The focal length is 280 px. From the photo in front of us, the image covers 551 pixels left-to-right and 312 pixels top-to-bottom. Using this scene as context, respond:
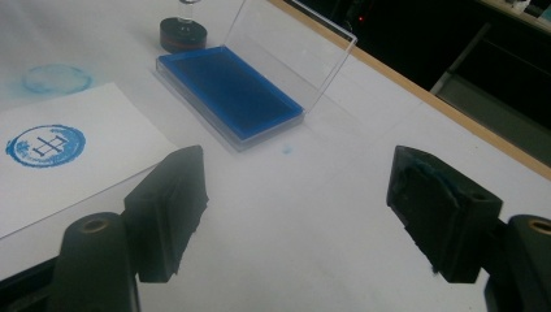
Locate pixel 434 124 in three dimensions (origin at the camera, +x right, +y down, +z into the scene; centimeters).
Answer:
(21.5, -4.2, 37.8)

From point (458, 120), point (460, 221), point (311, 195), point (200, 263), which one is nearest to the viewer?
point (460, 221)

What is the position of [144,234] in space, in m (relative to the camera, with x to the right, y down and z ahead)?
(-0.031, 0.019, 0.067)

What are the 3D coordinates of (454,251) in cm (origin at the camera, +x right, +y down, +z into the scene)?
(4.4, 2.3, 6.8)

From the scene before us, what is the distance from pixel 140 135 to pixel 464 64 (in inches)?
65.83

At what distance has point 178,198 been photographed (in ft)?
0.245

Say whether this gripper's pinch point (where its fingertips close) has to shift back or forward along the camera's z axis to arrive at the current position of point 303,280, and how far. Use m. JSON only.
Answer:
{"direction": "forward", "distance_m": 0.068}

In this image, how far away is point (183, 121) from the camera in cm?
25.0

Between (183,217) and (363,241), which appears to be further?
(363,241)

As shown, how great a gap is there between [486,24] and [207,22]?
1.483 m

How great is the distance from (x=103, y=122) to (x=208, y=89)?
94 mm

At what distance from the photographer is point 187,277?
0.163 m

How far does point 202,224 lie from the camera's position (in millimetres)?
188

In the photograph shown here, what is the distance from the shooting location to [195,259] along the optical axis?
0.171 meters

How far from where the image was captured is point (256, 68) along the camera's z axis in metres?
0.345

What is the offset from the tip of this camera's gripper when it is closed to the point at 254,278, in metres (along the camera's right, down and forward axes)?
(-0.022, 0.069, 0.061)

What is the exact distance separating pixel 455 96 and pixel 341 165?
158.2cm

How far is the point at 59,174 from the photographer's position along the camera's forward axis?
184 millimetres

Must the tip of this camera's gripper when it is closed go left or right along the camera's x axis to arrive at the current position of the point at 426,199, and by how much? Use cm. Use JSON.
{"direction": "right", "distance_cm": 3.3}

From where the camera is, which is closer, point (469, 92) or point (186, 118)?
point (186, 118)

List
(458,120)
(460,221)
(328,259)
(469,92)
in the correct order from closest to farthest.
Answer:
1. (460,221)
2. (328,259)
3. (458,120)
4. (469,92)

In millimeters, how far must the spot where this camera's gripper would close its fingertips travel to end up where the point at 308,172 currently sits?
139

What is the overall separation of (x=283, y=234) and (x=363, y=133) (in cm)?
16.8

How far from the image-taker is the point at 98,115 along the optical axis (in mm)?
228

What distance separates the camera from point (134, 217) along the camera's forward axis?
0.066 metres

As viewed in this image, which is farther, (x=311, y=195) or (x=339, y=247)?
(x=311, y=195)

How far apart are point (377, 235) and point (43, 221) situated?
22.4 cm
